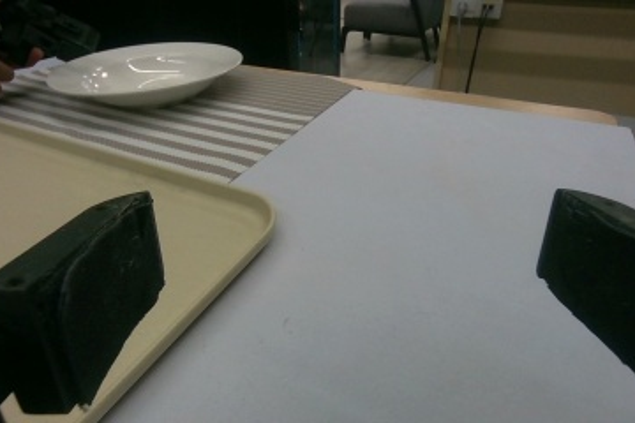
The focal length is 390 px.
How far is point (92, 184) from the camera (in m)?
0.290
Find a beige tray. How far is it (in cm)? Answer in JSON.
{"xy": [36, 175], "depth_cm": 30.2}
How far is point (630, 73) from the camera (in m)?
1.210
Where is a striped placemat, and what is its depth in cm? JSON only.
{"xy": [209, 136], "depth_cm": 36.2}
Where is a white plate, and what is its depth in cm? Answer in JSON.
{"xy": [150, 74], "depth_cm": 50.1}
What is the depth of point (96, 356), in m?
0.066
